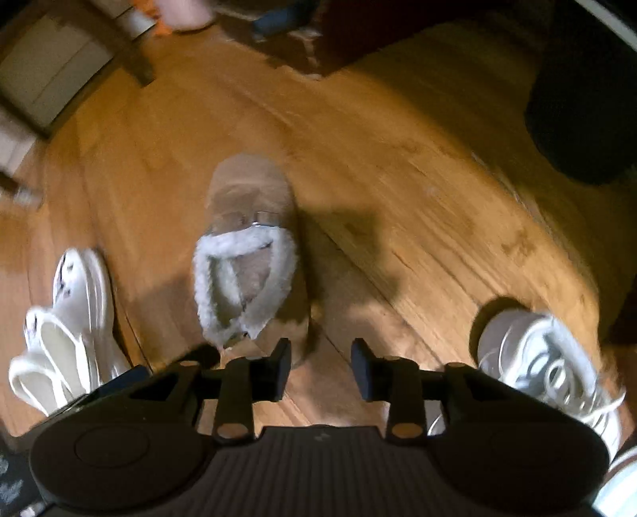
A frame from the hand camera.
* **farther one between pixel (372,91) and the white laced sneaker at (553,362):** pixel (372,91)
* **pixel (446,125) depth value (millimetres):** 333
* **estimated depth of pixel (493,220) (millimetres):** 297
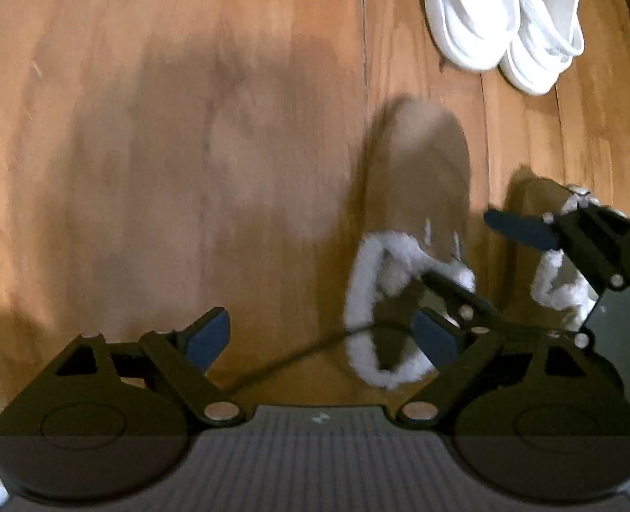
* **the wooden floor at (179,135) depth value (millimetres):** 257
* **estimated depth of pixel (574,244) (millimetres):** 172
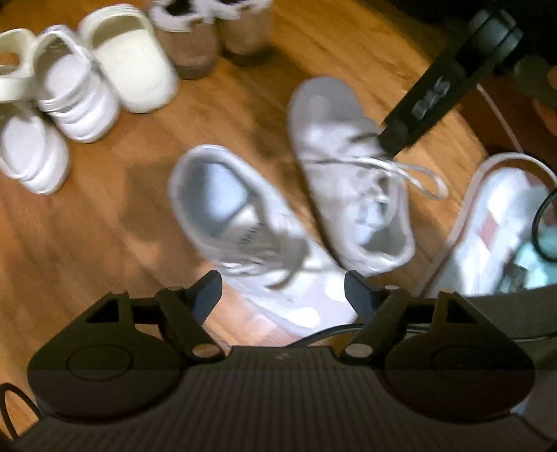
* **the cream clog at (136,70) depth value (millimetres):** 257
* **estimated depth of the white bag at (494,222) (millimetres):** 381
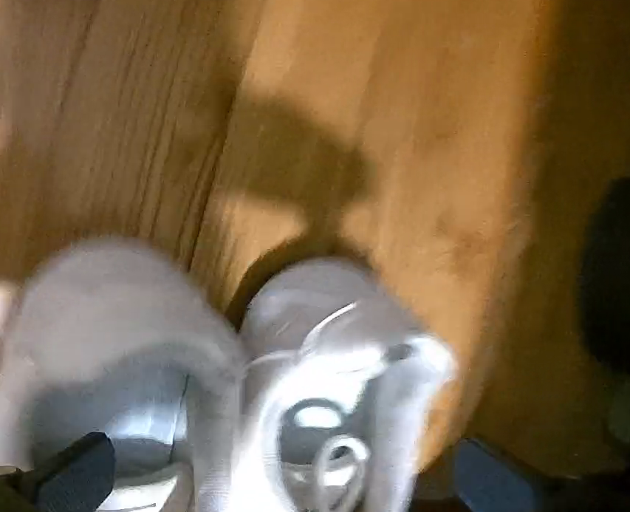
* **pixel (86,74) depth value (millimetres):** 205
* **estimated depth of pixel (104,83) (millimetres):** 210
